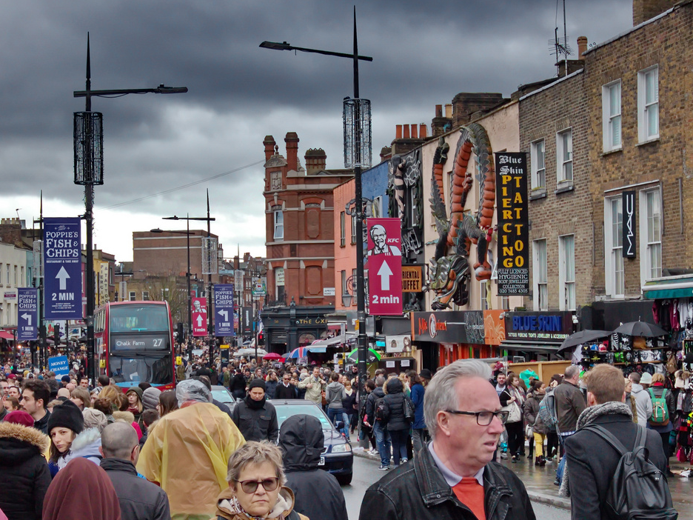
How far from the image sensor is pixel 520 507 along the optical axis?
13.5 ft

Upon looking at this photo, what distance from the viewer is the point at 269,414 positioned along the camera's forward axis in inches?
503

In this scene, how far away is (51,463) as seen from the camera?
8.30 m

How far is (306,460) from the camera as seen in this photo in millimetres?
6226

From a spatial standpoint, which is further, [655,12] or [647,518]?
[655,12]

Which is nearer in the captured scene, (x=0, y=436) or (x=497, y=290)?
(x=0, y=436)

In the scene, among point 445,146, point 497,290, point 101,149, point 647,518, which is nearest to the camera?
point 647,518

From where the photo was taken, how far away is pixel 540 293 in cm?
3010

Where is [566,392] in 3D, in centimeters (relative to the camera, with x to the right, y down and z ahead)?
(223, 135, 1125)

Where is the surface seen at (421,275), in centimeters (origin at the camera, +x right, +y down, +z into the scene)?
(265, 54, 3898)

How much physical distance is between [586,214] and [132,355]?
621 inches

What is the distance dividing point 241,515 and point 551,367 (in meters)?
20.4

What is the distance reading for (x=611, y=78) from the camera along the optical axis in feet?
84.4

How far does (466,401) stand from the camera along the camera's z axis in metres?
3.97

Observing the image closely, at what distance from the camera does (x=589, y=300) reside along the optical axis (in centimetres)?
2698

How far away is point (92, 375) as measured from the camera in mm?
24339

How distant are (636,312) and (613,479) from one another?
61.6ft

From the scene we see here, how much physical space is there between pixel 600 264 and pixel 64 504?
78.5 ft

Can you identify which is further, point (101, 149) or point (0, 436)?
point (101, 149)

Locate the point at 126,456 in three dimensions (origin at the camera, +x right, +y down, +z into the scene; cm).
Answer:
(-119, 107, 589)

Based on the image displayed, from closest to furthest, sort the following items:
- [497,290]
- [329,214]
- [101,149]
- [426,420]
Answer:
[426,420]
[101,149]
[497,290]
[329,214]

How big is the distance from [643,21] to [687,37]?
2.64m

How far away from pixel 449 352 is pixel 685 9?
1654 cm
